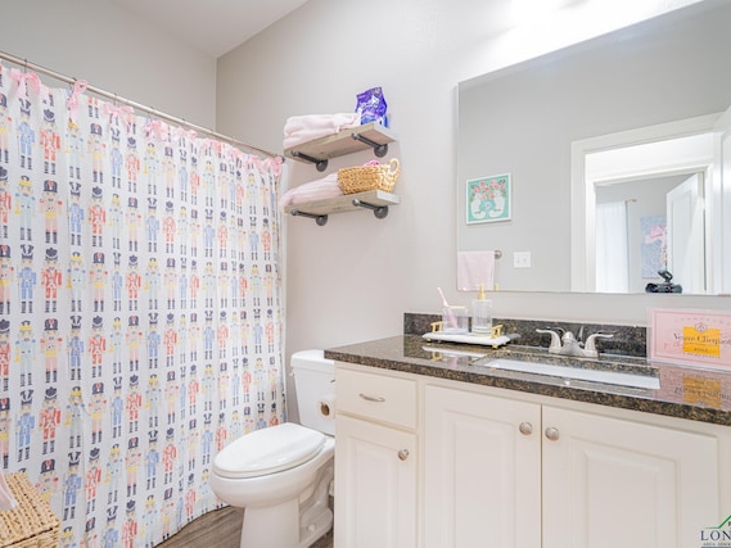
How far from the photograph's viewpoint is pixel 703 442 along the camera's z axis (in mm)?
778

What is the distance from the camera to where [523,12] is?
154cm

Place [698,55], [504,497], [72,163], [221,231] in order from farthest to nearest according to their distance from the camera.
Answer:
1. [221,231]
2. [72,163]
3. [698,55]
4. [504,497]

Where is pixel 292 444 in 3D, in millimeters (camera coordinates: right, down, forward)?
(-308, 723, 1639)

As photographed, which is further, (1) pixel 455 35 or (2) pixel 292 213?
(2) pixel 292 213

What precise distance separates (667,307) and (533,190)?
0.62 metres

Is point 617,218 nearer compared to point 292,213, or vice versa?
point 617,218

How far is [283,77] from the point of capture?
2.42 meters

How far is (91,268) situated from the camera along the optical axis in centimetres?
155

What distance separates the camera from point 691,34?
1.22m

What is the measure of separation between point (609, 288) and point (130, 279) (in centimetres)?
190

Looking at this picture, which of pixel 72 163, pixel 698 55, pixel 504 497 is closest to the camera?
pixel 504 497

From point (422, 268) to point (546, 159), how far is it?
69 centimetres

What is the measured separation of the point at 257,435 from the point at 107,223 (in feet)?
3.60

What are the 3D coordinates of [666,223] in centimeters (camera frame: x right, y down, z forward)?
(101, -17, 127)

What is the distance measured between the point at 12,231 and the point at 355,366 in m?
1.28

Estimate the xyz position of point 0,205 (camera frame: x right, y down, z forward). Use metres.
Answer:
(-1.24, -0.23, 1.34)

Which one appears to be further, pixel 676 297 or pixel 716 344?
pixel 676 297

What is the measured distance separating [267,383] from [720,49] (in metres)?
2.36

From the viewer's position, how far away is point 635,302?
1.31 m

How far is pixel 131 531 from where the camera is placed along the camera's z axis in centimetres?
164

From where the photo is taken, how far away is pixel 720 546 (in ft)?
2.51

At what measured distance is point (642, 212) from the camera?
4.27 feet
